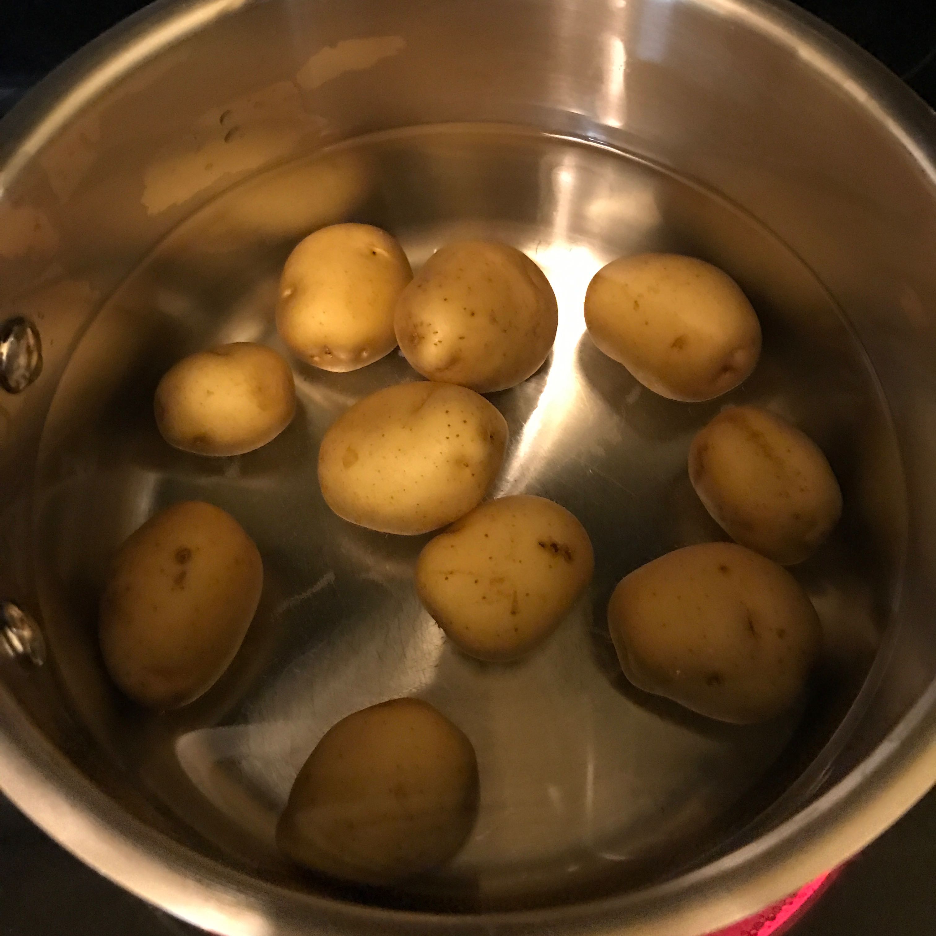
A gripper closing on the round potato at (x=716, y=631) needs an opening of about 4.9 centimeters.
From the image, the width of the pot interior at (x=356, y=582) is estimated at 20.5 centimeters.
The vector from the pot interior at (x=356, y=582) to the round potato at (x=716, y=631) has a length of 9.8 centimeters.
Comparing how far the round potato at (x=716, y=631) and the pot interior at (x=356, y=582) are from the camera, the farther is the pot interior.
